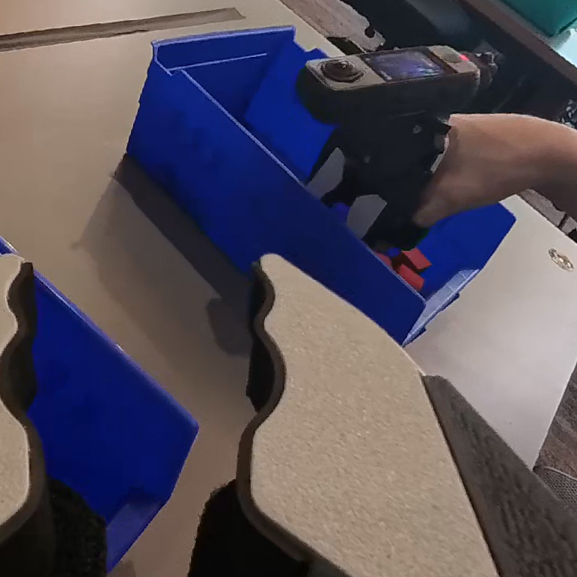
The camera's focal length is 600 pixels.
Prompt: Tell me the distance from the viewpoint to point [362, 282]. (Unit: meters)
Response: 0.440 m.

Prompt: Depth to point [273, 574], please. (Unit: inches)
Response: Estimated at 2.8 in.

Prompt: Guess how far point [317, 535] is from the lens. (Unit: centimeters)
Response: Estimated at 7.0 cm.

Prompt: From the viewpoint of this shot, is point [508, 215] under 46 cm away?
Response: no

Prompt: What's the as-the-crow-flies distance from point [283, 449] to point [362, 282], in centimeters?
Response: Close to 36.3 cm.

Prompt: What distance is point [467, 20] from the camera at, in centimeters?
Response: I'd say 253.5 cm.

